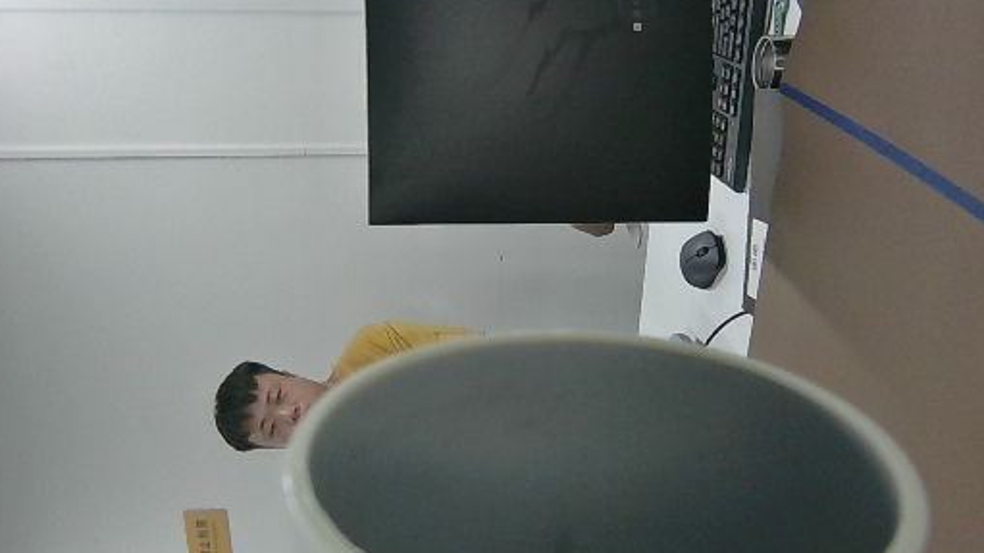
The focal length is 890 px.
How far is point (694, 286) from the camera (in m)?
1.249
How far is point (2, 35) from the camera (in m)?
2.455
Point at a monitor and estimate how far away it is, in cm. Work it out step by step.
Location: (536, 14)
Opposite edges: (366, 13), (709, 13)
Apparent span = 709 - 366 = 343 px
Physical span ≈ 31.2 cm
Depth = focal length × physical span / apparent span = 890 × 31.2 / 343 = 81.0 cm
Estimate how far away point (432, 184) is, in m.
0.785
